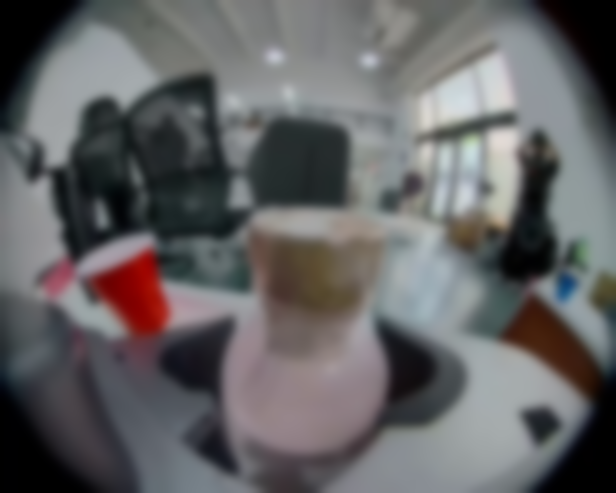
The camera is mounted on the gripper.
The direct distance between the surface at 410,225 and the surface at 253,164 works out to 308 cm.
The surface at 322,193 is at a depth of 55 cm.
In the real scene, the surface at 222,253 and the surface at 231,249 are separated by 10 cm, point to point.
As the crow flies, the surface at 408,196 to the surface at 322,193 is 445 cm.
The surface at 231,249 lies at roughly 129 cm from the camera.
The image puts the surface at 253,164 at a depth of 47 cm.
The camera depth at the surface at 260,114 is 379 cm.
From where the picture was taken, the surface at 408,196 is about 365 cm away.
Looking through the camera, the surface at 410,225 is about 255 cm away.
